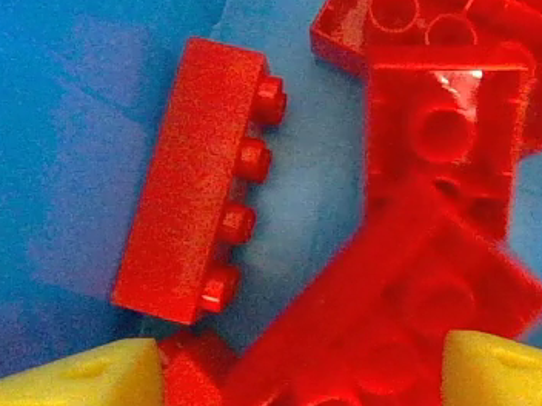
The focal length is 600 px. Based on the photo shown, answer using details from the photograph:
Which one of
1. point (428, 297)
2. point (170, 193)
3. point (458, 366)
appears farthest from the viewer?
point (170, 193)

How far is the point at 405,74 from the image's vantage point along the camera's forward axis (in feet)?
0.407

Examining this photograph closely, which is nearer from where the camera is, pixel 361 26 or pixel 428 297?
pixel 428 297

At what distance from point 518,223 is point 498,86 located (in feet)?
0.176

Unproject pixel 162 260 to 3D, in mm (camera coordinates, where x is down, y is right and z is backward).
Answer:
(13, -24, -137)

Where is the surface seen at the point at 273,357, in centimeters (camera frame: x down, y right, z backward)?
(3.1, 0.1, -12.7)

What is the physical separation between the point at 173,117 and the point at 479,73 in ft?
0.225

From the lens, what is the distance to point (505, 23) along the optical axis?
144 millimetres

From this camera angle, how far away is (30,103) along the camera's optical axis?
0.086 m

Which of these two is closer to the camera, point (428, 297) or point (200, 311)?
point (428, 297)

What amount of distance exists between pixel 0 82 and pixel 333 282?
0.250 feet

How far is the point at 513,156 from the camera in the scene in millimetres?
123

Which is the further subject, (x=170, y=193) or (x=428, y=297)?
(x=170, y=193)

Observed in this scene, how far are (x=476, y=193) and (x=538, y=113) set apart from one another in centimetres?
3.8

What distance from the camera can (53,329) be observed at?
11.1cm

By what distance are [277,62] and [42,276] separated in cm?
9.2

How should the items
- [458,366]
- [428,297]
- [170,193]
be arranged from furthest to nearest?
[170,193], [428,297], [458,366]

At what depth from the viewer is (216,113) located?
0.453 ft

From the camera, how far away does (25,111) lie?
86mm

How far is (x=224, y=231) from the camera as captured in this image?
0.142 meters

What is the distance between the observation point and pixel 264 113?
0.147 metres

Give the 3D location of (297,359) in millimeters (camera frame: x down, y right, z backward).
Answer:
(30, 5, -121)
